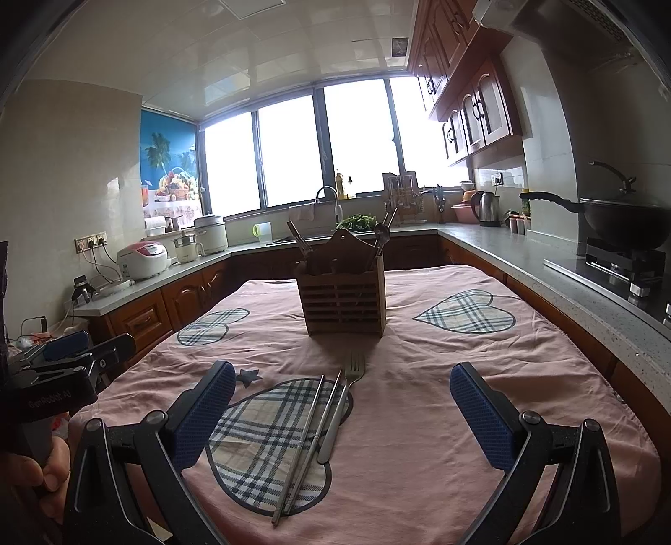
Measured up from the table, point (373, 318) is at 2.9 cm.
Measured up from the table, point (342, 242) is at 15.5 cm.
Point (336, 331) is 0.0 cm above the table.
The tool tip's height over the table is 14.5 cm.
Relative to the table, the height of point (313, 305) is 5.6 cm.
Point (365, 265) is 11.0 cm above the table.
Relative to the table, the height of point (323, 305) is 5.5 cm.
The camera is 21.9 cm above the table.
